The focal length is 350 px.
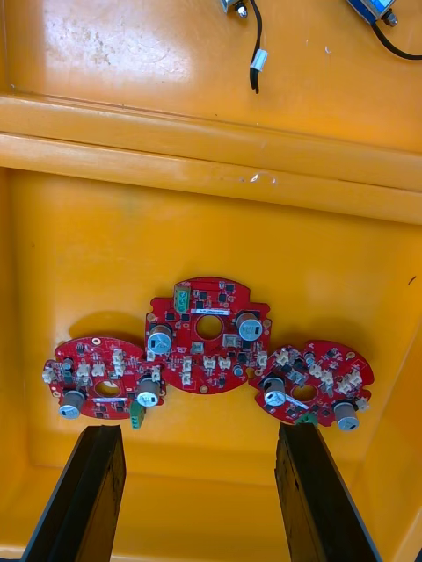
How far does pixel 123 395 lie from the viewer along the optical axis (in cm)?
27.8

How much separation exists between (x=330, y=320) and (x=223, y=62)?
0.619ft

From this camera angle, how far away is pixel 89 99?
206 mm

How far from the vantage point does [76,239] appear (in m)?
0.238

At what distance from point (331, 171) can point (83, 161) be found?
4.51 inches

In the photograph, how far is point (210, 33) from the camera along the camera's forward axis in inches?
7.64

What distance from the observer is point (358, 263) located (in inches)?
9.58

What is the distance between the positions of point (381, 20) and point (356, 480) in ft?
1.183

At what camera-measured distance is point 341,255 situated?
241 millimetres

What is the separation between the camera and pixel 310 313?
0.258 meters

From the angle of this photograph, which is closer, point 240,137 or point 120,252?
point 240,137

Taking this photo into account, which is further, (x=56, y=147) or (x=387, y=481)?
(x=387, y=481)

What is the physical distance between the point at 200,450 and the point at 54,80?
307 millimetres

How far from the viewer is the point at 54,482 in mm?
308

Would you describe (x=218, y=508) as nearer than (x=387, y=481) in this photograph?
No

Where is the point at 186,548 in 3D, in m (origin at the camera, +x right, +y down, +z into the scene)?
(-0.013, 0.223, 0.276)

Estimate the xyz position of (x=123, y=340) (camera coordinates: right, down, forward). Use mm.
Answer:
(-61, 52, 266)

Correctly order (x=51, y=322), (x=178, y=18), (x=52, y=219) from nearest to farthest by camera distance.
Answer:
1. (x=178, y=18)
2. (x=52, y=219)
3. (x=51, y=322)

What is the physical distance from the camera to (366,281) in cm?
24.8

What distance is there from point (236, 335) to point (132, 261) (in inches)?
3.62

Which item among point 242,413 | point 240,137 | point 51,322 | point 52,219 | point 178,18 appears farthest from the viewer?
point 242,413

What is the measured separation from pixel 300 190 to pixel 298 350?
13.8 cm

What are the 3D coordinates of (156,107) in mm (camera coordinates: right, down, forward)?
(-28, -100, 208)
